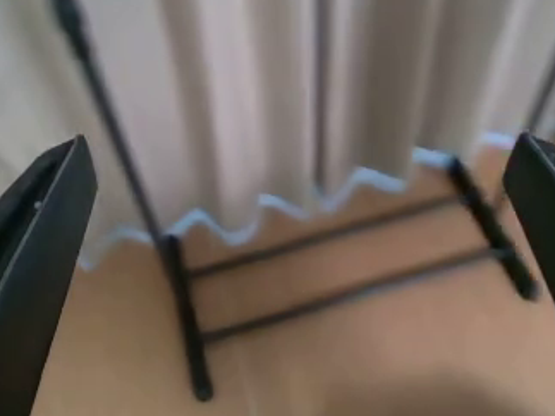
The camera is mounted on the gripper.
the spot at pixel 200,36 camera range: 3.1 feet
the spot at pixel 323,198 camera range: 4.7 feet
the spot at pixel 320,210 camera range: 4.8 feet
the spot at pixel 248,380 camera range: 4.0 feet
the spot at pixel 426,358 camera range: 4.1 feet
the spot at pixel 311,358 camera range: 4.1 feet
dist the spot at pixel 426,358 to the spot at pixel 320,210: 1.5 feet
